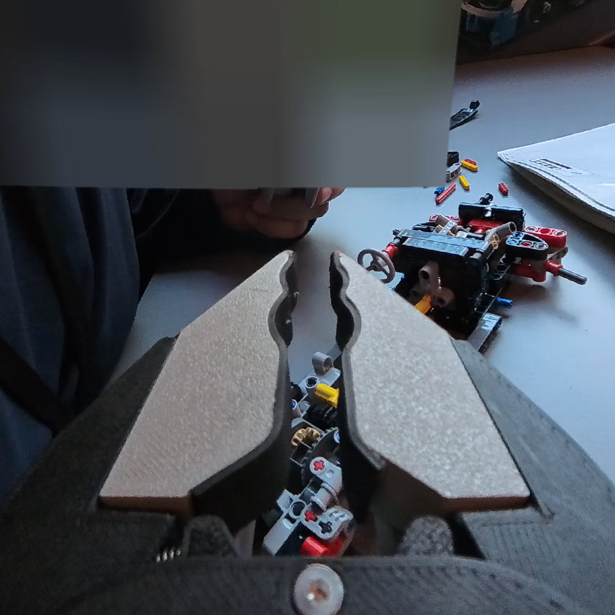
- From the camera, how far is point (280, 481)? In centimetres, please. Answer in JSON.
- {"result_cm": 7.9}
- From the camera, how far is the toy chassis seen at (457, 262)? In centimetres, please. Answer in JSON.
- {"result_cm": 22.4}
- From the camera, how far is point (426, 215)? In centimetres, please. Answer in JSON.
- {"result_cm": 35.8}
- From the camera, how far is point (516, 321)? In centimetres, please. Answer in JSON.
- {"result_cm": 24.0}
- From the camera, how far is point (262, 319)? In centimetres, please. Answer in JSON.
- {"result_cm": 10.2}
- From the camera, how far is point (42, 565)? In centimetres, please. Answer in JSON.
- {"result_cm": 5.7}
